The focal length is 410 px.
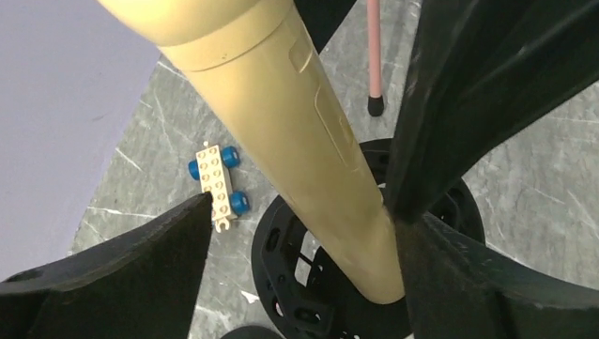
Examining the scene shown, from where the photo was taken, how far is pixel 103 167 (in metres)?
0.606

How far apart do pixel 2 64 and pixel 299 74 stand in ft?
1.600

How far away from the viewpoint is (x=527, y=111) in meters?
0.098

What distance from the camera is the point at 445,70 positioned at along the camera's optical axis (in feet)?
0.252

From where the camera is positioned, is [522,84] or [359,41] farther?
[359,41]

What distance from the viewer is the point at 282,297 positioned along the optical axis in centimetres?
18.8

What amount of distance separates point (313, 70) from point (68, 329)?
0.080 metres

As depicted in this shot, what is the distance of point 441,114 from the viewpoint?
8.4cm

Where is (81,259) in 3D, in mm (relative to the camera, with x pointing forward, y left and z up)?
(90, 47, -19)

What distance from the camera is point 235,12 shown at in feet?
0.289

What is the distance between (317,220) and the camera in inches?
5.67

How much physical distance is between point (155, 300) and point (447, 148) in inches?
3.11

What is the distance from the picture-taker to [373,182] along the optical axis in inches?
5.84

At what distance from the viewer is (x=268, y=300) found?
0.193 metres

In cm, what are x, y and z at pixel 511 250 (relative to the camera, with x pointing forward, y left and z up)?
(40.5, -21.7, -8.3)

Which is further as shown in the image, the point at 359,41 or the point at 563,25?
the point at 359,41

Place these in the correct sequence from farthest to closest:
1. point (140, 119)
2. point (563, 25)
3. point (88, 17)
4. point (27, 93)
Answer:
point (140, 119)
point (88, 17)
point (27, 93)
point (563, 25)

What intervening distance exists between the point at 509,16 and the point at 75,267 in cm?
10.2

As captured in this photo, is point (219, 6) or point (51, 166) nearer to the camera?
point (219, 6)

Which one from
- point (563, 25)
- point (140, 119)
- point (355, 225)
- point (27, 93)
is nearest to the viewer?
point (563, 25)

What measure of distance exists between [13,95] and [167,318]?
48.4 cm

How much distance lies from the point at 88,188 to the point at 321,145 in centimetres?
56.5

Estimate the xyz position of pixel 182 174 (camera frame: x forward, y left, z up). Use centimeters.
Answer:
(56.1, 15.8, -0.6)
